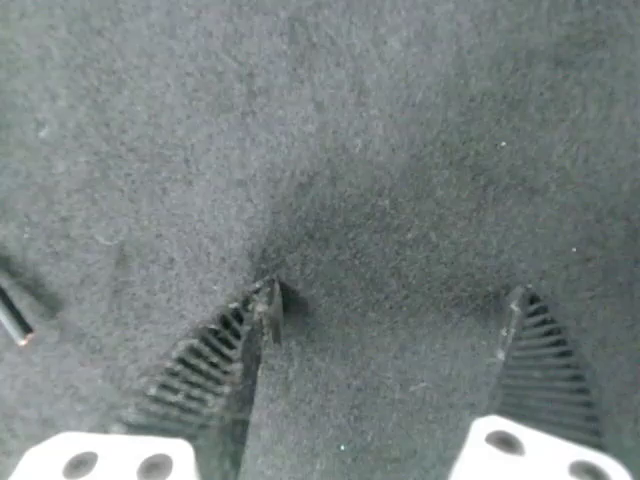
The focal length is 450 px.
How far does point (396, 58) lie from the point of view of this shot?
(A) 10.0 centimeters
(B) 18.2 centimeters
=> (A)
Can you see whether point (80, 61) or point (114, 406) is farther from the camera?
(A) point (114, 406)
(B) point (80, 61)
=> (A)
Can you tell if point (388, 452) is closer to the camera than point (29, 61)?
(A) Yes
(B) No
=> (B)
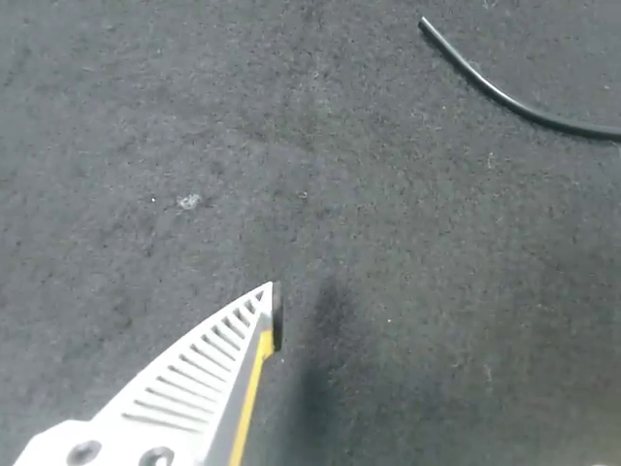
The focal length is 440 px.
How far does point (309, 341) lie from the point of view of this shot?
(A) 30.8 centimeters
(B) 6.7 centimeters
(C) 14.3 centimeters
(D) 3.1 centimeters
=> (C)
Can you see whether point (361, 228) or point (313, 431) is farther from the camera?
(A) point (313, 431)
(B) point (361, 228)
=> (B)
Can you tell if point (407, 372) is closer to the camera than point (348, 170)?
(A) Yes
(B) No
=> (A)
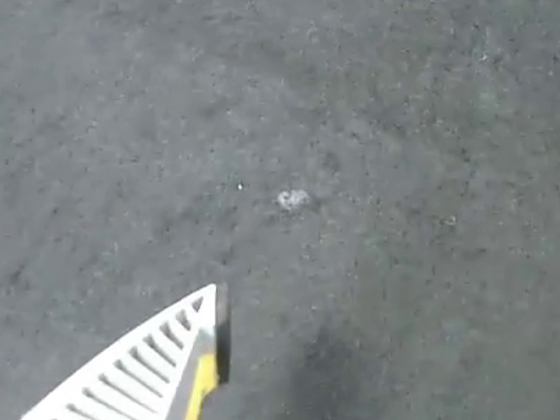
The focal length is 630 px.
How far does point (54, 241) lie from the point of view of this shot?
(A) 16.6 centimeters
(B) 10.5 centimeters
=> (A)
Can you tell if point (409, 398) is closer to the camera than point (470, 47)?
(A) Yes
(B) No
=> (A)
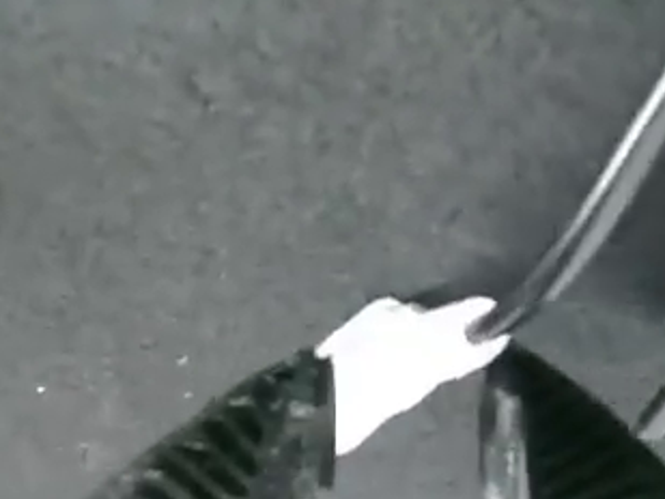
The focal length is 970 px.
How far does point (207, 117) lie from the point of view of this shot?
(A) 72.6 centimeters
(B) 13.0 centimeters
(C) 23.1 centimeters
(D) 40.9 centimeters
=> (B)
Can you tell if point (291, 340) is closer to the camera than point (489, 100)?
(A) Yes
(B) No
=> (B)
